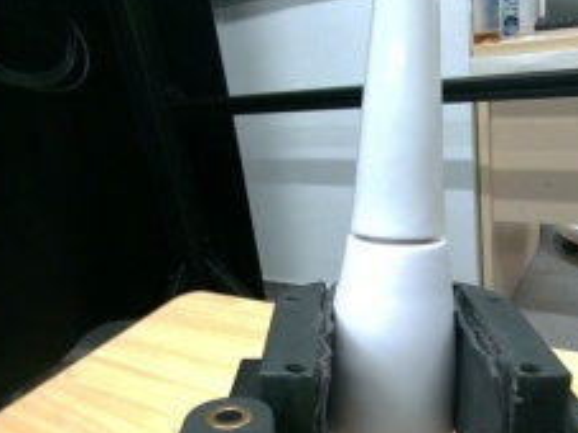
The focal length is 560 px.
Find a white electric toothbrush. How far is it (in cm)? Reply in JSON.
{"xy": [390, 416], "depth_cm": 9.3}
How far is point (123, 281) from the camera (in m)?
1.500
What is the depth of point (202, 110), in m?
1.286
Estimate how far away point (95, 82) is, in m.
1.344
